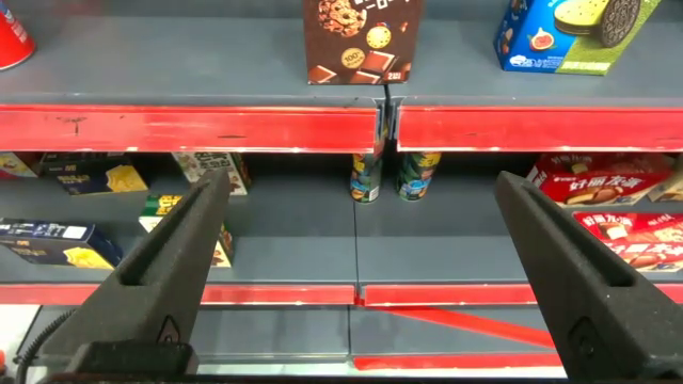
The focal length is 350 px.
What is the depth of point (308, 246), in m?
0.633
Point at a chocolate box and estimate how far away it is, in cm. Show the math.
Pixel: (359, 31)
Edges: (305, 42), (415, 42)
Apparent size = 415 - 305 = 110 px
Physical size: about 9.0 cm
Depth = focal length * physical size / apparent size = 350 * 9.0 / 110 = 28.6 cm
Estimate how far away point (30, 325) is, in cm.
97.8
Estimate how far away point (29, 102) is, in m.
0.303
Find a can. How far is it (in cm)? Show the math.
Pixel: (418, 164)
Edges: (400, 167), (430, 179)
Apparent size = sqrt((430 - 400)^2 + (179 - 167)^2) = 32 px
Physical size: about 5.9 cm
Depth = focal length * physical size / apparent size = 350 * 5.9 / 32 = 64.5 cm
